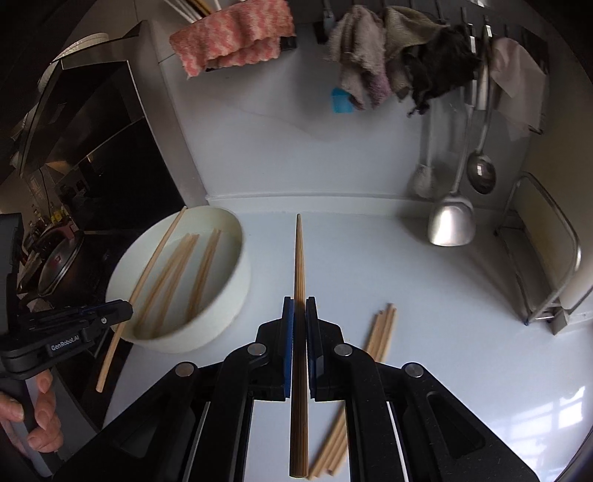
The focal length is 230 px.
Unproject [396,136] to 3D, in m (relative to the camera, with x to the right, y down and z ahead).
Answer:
(0.168, -0.196, 0.324)

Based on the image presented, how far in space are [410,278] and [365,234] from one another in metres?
0.121

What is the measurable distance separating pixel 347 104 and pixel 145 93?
0.363m

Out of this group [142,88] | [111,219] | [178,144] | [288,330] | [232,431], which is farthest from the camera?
[111,219]

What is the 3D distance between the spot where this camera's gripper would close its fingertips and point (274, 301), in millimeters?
217

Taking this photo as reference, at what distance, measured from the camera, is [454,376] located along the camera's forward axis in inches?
8.20

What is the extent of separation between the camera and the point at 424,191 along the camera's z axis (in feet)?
1.181

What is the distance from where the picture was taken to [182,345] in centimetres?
26.1

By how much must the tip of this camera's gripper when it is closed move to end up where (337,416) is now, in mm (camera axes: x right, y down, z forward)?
(46, 153, 82)

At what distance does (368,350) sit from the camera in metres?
0.260

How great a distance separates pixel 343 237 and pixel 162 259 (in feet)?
1.200

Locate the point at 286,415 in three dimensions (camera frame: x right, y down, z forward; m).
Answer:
(-0.013, 0.194, 0.222)

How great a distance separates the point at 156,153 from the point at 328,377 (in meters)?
0.466

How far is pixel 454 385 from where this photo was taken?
0.201m

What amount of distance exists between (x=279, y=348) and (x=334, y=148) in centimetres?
37.5

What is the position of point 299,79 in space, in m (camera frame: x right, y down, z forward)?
(0.004, -0.278, 0.290)

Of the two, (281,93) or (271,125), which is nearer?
(281,93)

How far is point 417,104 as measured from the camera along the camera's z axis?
225 mm

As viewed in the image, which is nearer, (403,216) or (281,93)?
(281,93)

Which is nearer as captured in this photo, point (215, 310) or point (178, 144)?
point (215, 310)

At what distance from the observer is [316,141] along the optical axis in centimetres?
37.1

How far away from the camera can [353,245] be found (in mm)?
392

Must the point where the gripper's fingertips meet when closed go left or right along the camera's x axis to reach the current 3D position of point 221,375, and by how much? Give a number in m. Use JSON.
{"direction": "left", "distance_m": 0.025}

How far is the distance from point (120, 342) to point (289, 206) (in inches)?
17.78

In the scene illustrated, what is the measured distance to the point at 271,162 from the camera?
0.424 meters

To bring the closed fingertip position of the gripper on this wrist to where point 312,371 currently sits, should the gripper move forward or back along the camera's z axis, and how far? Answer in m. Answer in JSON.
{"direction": "back", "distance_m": 0.059}

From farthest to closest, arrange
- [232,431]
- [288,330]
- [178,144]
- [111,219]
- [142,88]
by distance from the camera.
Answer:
[111,219] > [178,144] > [142,88] > [288,330] > [232,431]
